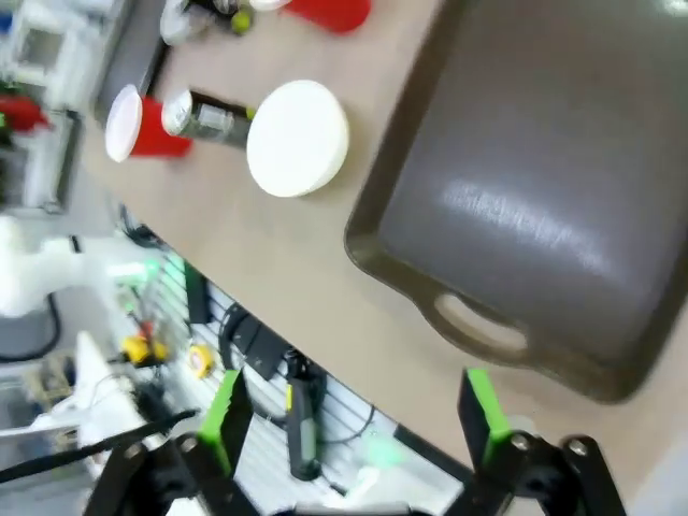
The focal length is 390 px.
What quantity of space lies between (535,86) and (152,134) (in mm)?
445

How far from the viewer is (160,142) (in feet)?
1.523

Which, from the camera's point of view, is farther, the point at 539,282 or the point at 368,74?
the point at 368,74

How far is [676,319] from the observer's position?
0.211m

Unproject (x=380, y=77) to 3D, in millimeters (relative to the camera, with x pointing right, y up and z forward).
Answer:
(30, 188, 357)

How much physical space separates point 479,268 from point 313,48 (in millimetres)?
304

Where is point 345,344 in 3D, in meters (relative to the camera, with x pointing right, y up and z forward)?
(-0.004, -0.079, 0.390)

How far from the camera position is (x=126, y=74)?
605 mm

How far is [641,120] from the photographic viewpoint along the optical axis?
0.232 meters

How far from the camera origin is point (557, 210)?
27.6 cm

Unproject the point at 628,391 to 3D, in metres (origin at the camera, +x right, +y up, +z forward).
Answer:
(0.206, -0.093, 0.226)

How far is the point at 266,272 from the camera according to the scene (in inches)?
17.53

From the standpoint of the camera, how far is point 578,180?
10.44 inches

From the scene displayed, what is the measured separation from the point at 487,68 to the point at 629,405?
12.22 inches

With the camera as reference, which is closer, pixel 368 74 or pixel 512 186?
pixel 512 186

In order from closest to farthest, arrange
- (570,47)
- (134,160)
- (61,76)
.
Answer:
1. (570,47)
2. (134,160)
3. (61,76)

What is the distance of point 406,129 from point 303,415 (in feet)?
1.420

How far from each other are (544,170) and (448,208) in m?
0.088

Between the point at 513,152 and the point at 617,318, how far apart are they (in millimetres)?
159

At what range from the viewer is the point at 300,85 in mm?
346

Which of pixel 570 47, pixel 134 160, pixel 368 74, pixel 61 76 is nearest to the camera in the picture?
pixel 570 47

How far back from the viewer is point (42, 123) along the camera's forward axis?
2.634 meters

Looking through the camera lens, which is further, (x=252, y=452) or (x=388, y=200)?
(x=252, y=452)
